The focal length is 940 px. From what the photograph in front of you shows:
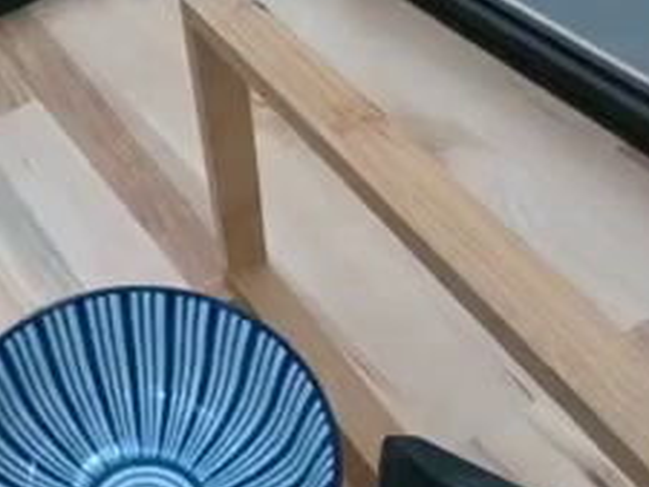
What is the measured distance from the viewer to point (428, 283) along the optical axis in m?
0.467

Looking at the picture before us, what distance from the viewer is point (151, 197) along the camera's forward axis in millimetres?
510

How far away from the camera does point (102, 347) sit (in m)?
0.311

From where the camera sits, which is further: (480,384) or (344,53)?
(344,53)

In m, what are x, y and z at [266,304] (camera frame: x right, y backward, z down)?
(-0.028, -0.430, 0.028)

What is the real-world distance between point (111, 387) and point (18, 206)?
0.746ft

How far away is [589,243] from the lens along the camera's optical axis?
48.1 cm

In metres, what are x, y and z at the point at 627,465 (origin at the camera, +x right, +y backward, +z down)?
(0.061, -0.210, 0.046)

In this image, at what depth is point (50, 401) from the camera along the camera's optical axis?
307 mm

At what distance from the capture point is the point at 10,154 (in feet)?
1.771

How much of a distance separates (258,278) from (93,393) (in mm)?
141

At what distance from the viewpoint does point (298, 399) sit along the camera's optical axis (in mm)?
294

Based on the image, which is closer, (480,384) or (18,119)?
(480,384)

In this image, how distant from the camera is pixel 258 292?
43.6cm

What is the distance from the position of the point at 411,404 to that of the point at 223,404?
123mm

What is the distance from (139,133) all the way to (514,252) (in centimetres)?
34.4

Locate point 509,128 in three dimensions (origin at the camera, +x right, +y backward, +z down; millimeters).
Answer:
(94, -545, -61)

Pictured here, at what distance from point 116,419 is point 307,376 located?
0.077 m

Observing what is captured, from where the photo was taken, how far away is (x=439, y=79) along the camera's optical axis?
579 millimetres

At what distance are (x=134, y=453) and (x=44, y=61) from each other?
36.1 centimetres
